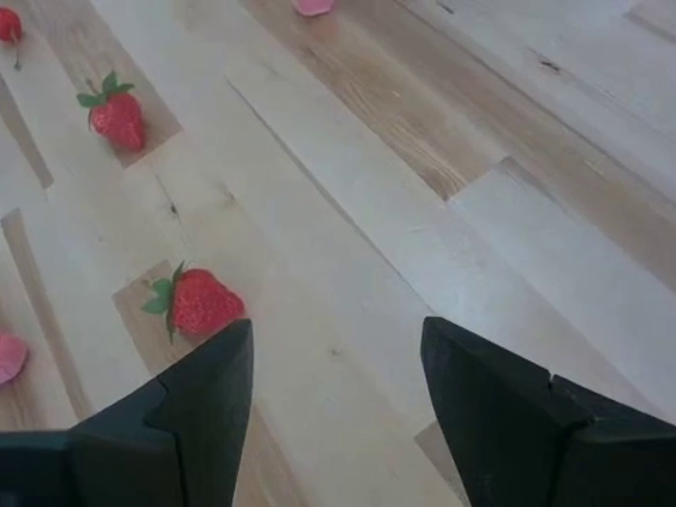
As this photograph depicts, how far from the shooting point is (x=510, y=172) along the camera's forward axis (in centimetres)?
24.9

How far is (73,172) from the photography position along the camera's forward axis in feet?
0.945

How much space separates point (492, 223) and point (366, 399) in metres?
0.108

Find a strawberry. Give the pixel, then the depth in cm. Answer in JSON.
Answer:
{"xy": [203, 299], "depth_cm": 21.7}

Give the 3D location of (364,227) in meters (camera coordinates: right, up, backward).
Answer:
(0.013, 0.014, -0.246)

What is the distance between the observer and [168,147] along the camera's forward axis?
28.5cm

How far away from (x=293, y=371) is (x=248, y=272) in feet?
0.193

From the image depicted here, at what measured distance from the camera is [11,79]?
33.3 centimetres

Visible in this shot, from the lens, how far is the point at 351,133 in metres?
0.271

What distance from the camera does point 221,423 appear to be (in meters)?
0.074

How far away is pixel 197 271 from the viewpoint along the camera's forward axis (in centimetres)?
22.3

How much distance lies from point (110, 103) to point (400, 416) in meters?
0.244

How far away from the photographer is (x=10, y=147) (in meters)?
0.305

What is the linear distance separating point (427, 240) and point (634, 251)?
0.307 feet

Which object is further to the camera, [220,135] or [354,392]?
[220,135]

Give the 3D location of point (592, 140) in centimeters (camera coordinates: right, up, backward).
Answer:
(13.2, 5.9, -25.0)

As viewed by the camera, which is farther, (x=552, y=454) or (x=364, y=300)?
(x=364, y=300)

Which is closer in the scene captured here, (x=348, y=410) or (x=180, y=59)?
(x=348, y=410)
